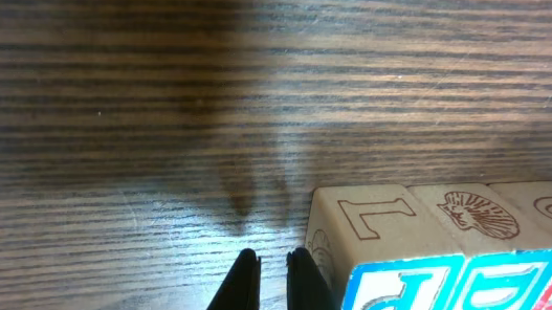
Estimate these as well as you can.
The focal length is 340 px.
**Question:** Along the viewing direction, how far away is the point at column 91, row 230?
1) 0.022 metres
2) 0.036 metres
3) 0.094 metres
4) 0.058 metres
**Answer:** 3

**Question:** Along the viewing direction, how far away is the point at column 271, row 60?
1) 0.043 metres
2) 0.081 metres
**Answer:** 2

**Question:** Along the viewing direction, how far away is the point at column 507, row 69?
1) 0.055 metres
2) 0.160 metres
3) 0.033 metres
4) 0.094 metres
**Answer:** 4

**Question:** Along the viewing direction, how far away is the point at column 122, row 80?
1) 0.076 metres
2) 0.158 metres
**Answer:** 1

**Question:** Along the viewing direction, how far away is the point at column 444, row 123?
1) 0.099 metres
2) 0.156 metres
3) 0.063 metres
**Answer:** 1

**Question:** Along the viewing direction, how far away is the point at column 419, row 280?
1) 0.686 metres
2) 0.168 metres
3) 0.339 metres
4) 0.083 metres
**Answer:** 4

